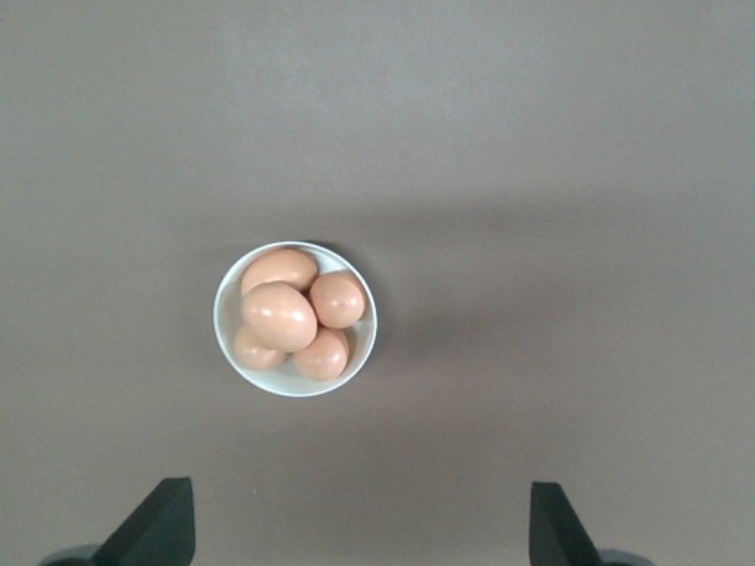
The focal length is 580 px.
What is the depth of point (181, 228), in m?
0.45
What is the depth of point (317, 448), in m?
0.49
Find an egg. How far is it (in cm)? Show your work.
Position in the image: (276, 310)
Edge pixels: (252, 290), (307, 345)
Size in pixels = sqrt((307 - 252)**2 + (345 - 290)**2) = 78 px
True size ~ 5.5 cm
Distance = focal length * true size / size in pixels = 580 * 5.5 / 78 = 40.9 cm
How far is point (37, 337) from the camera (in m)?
0.47
